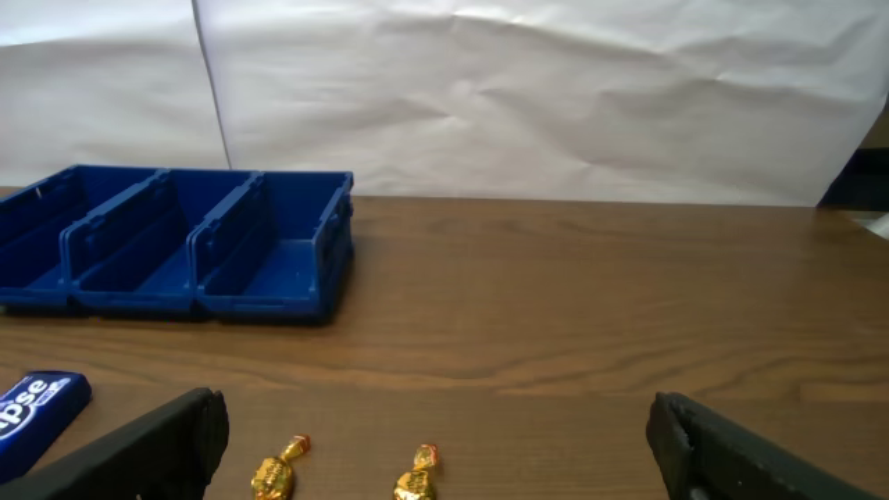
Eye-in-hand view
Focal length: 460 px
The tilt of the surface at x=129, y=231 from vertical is 1 degree.
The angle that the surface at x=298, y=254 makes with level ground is 2 degrees.
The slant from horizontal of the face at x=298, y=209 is 85 degrees.
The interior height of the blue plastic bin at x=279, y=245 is 3.1 inches.
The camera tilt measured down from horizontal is 30 degrees.
